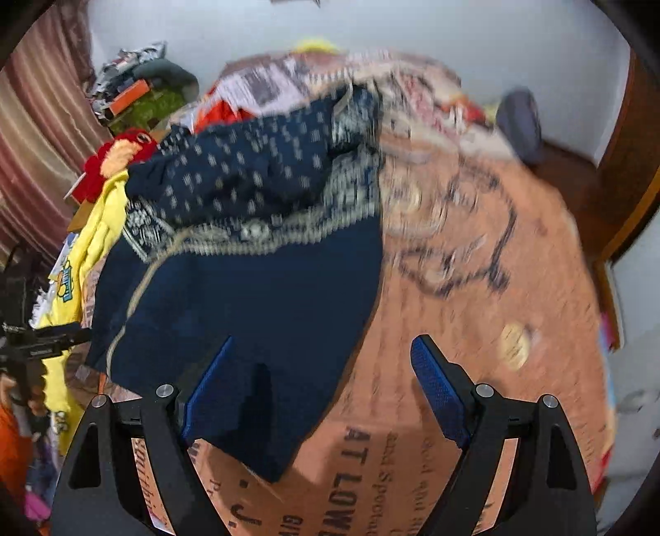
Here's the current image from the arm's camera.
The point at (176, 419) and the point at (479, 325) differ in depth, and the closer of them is the point at (176, 419).
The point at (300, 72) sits 55.7 centimeters from the camera.
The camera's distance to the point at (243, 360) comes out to 14.7 centimeters.
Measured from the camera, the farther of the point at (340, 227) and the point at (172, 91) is the point at (172, 91).
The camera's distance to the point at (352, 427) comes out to 12.2 centimeters.
